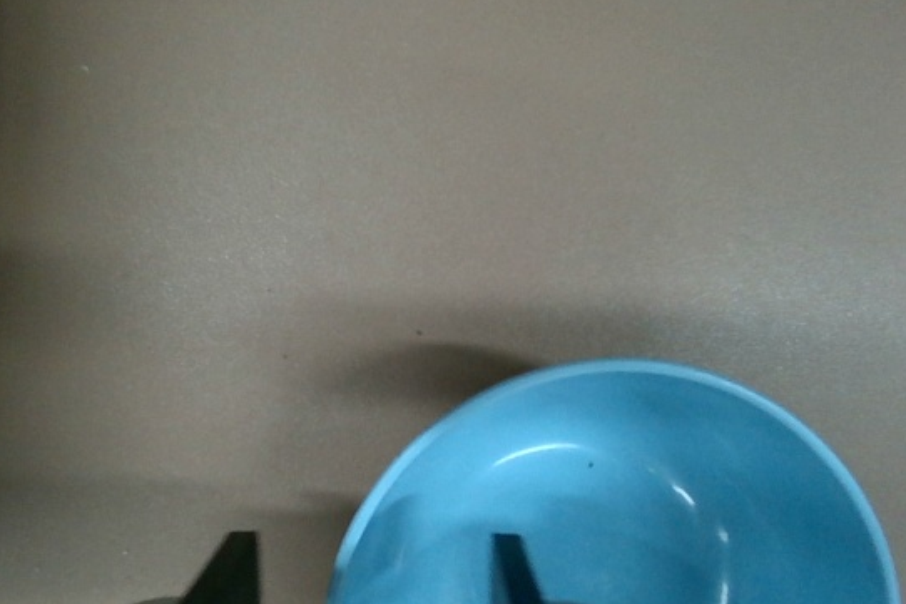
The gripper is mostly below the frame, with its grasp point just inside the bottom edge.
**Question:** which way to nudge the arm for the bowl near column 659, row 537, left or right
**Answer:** Right

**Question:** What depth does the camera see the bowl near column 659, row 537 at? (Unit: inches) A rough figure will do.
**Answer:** 8 inches

